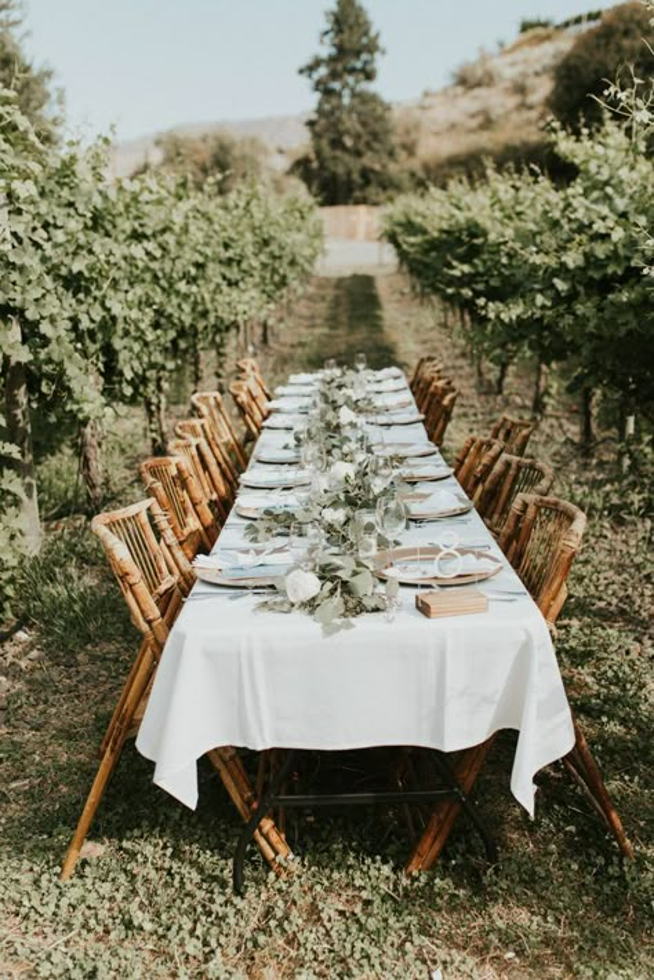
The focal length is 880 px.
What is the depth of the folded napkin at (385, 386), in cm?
589.1
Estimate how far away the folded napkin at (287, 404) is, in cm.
544.5
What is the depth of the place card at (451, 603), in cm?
231.8
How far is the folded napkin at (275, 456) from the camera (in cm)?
410.2
